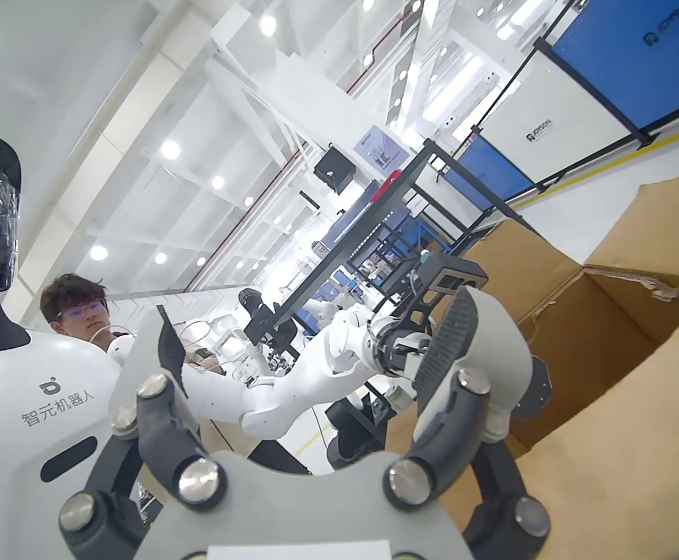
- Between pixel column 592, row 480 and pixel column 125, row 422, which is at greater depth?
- Pixel column 592, row 480.
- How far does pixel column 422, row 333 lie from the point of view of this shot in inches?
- About 13.9 inches.
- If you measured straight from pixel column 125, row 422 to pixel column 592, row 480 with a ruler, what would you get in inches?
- About 10.8 inches.
